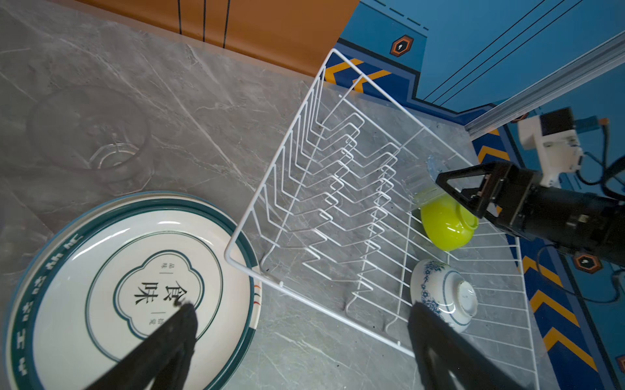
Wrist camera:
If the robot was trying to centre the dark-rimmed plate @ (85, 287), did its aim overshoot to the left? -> no
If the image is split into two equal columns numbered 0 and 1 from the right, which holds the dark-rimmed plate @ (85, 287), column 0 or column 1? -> column 1
